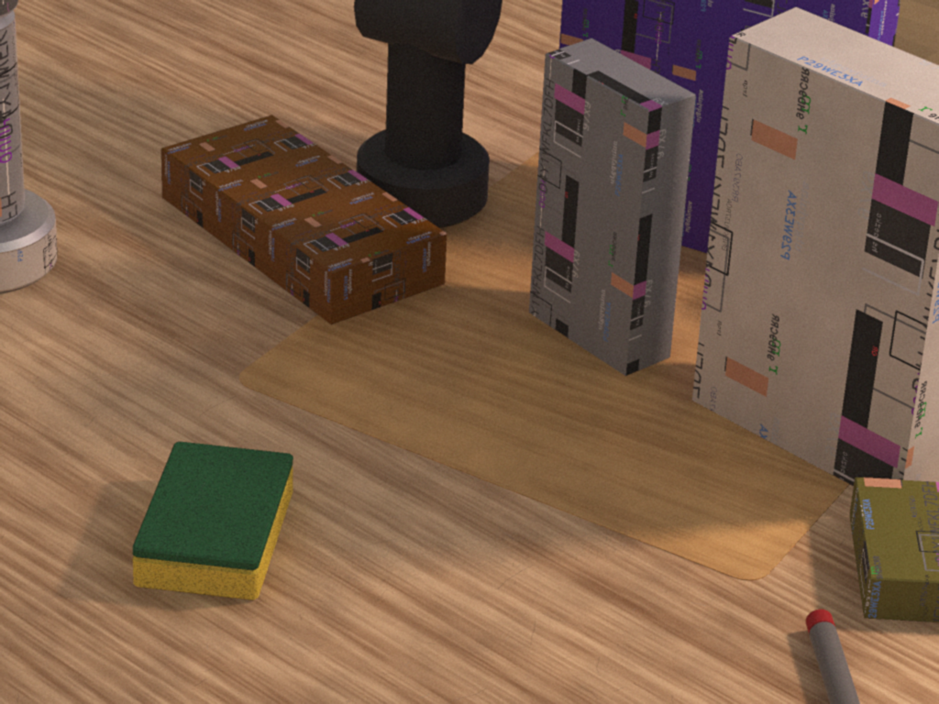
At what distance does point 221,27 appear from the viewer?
6.351 ft

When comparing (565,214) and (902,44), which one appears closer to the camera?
(565,214)

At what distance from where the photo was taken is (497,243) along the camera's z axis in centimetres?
168.4

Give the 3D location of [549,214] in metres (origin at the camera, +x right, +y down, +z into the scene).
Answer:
(0.047, -0.081, 1.565)

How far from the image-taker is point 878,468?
1452mm

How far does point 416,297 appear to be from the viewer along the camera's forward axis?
1624 mm

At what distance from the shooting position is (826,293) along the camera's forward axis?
4.699ft

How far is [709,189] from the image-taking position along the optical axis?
166.0 cm

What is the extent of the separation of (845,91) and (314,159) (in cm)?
43.3

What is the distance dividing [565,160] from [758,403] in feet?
0.592

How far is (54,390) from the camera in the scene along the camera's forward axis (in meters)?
1.521

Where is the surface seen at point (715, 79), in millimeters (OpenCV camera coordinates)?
(150, -166, 1622)

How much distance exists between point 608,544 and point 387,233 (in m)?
0.291

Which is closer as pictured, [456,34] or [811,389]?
[811,389]

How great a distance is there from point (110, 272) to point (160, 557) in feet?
1.070

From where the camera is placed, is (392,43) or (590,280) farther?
(392,43)

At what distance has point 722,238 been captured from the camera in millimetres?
1473

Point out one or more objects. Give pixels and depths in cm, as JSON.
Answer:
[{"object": "box", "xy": [303, 218], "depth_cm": 162.5}]
